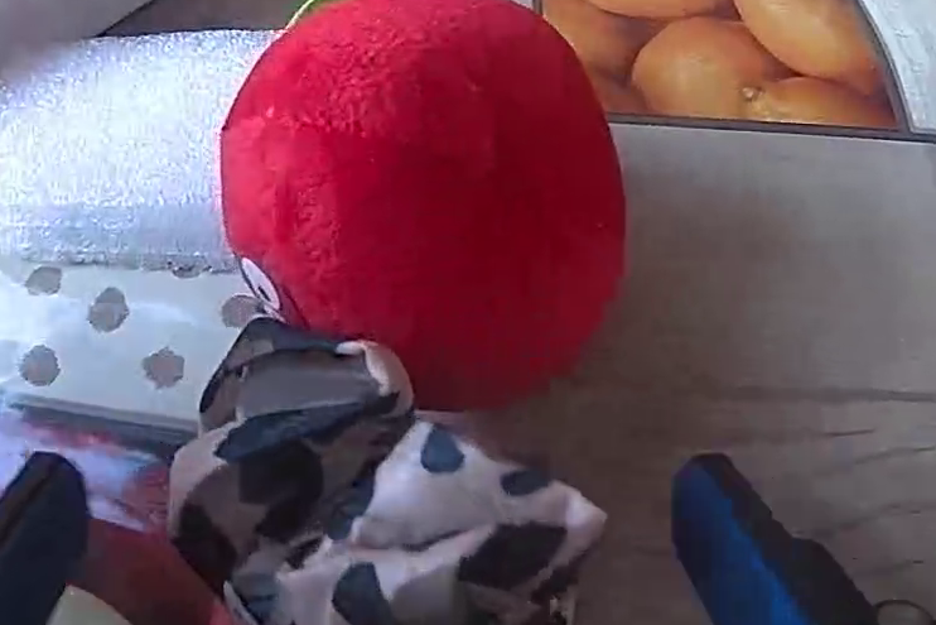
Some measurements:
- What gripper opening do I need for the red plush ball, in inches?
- 2.5 in.
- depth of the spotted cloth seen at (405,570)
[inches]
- 2.8 in.
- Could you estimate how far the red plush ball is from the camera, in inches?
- 3.8 in.
